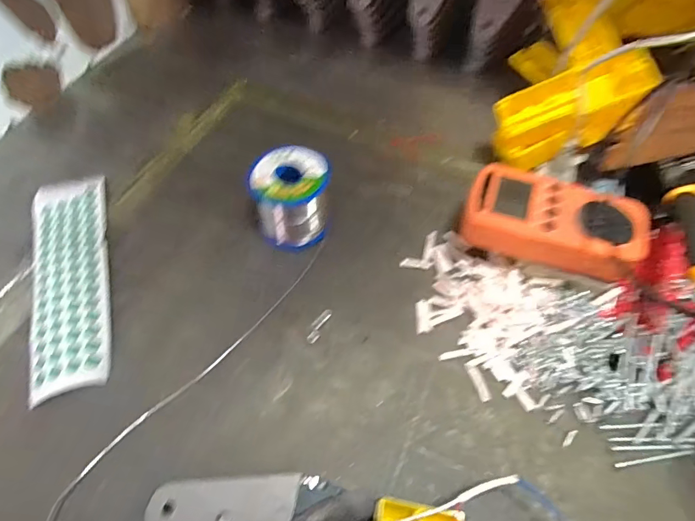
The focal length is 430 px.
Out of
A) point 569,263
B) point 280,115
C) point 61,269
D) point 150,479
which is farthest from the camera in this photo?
point 280,115

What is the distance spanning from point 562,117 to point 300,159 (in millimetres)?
232

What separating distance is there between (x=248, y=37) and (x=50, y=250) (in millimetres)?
437

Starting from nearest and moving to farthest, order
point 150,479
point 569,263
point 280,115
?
1. point 150,479
2. point 569,263
3. point 280,115

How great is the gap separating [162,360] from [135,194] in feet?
0.570

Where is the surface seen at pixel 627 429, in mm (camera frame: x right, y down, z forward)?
(197, 119, 300)

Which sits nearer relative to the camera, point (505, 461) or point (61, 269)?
point (505, 461)

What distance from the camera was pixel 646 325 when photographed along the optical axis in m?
0.334

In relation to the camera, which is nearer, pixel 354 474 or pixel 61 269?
pixel 354 474

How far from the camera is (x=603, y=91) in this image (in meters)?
0.378

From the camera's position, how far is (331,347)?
0.336 m

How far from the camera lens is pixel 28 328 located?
338 millimetres

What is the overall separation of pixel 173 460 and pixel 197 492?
1.27 inches

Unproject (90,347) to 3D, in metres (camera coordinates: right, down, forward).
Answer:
(-0.195, 0.066, 0.324)

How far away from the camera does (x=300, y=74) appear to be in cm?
53.4

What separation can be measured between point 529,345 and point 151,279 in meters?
0.311

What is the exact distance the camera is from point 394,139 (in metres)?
0.473

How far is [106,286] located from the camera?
1.169 feet

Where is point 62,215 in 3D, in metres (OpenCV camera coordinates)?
(-0.262, -0.042, 0.393)

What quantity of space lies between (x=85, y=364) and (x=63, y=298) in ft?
0.219

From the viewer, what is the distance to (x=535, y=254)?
0.330 metres

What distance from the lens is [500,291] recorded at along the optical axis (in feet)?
1.157

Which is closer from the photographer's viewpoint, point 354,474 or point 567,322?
point 354,474
